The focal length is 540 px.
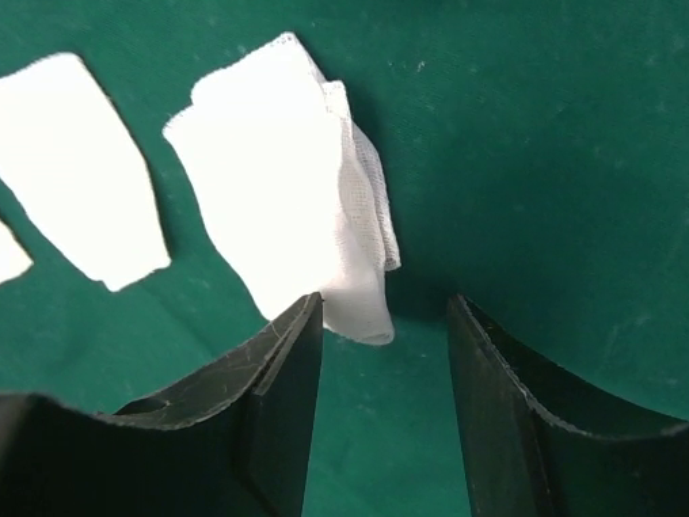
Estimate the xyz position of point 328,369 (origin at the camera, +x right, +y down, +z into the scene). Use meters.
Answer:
(-0.005, 0.036, 0.174)

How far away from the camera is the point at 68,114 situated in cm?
16.1

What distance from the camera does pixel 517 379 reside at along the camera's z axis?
0.278 feet

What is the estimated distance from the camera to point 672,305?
0.121 meters

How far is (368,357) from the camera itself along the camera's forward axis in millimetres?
165

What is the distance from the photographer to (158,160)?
0.529 feet

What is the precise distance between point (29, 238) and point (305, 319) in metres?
0.136

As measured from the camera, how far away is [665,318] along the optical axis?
123 millimetres

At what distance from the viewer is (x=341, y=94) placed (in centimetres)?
12.6

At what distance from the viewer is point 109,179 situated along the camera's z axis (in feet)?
0.548

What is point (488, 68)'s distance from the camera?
0.371ft

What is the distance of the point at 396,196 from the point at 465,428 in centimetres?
5.8

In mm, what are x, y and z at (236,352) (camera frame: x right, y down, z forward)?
(-20, 18, 103)

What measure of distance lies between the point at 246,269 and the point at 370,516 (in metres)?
0.111

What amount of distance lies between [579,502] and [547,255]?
0.268 ft

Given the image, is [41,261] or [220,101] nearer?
[220,101]

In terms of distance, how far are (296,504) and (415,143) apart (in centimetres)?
8.4

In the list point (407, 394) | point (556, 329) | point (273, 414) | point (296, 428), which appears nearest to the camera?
point (273, 414)

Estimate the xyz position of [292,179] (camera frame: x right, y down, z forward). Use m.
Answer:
(-0.013, -0.020, 0.134)

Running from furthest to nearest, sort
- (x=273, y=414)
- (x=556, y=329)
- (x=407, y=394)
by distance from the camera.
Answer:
(x=407, y=394), (x=556, y=329), (x=273, y=414)

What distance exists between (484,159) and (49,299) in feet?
0.588

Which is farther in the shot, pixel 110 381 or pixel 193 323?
pixel 110 381

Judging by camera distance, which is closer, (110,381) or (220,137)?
(220,137)
